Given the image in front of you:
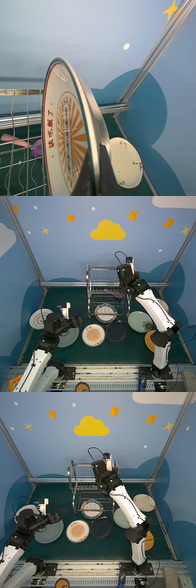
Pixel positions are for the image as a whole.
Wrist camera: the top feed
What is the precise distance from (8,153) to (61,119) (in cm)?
38.8

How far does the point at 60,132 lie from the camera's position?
0.603 ft

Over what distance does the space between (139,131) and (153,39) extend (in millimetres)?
443

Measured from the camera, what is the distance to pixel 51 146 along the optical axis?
208mm

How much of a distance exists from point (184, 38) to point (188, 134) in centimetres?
34.8

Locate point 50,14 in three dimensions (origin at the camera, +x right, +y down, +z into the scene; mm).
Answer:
(-122, -199, 260)

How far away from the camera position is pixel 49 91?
191 millimetres

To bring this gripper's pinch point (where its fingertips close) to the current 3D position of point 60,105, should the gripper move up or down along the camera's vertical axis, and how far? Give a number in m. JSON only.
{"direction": "up", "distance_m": 0.032}

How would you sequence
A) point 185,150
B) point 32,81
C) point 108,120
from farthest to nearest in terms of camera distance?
point 108,120 → point 185,150 → point 32,81

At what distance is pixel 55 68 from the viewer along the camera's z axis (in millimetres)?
154

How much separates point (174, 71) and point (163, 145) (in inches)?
12.53

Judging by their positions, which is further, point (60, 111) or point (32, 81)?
point (32, 81)

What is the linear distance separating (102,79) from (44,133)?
361mm

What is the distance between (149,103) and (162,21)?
340mm

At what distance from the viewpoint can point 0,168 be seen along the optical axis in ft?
1.210

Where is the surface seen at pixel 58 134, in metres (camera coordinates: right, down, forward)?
(-0.070, 0.060, 0.195)

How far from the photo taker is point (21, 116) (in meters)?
0.423

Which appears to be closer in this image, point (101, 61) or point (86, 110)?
point (86, 110)

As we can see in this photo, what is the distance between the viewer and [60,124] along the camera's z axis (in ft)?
0.594

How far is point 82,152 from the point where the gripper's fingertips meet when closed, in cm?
3.8

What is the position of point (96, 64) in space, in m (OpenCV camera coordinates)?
(-0.008, -0.127, 0.442)

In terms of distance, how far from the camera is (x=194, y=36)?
40.6cm

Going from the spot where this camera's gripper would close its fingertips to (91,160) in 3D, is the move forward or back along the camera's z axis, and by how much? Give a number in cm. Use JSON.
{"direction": "back", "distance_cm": 2.5}

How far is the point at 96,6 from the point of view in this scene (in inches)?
11.50

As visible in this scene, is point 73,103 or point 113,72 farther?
point 113,72

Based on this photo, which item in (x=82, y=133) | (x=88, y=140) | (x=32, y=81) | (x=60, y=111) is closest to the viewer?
(x=88, y=140)

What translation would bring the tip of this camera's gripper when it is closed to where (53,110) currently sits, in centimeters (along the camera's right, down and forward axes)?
(-7.5, -2.3, 10.3)
